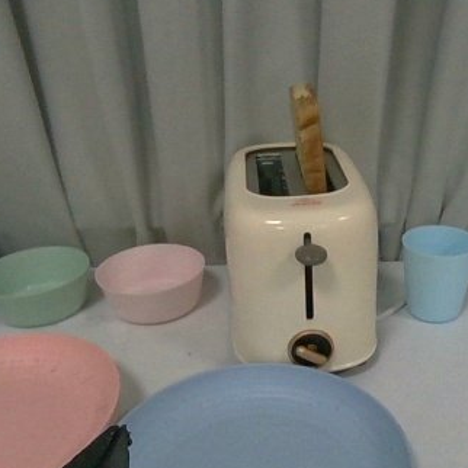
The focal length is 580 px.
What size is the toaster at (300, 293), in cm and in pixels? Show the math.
Real size ≈ 16.7 cm
Edges: (300, 178), (300, 364)
Size in pixels = 364 - 178 = 186 px
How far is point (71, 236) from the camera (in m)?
0.695
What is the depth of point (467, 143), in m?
0.628
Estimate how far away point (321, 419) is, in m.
0.472
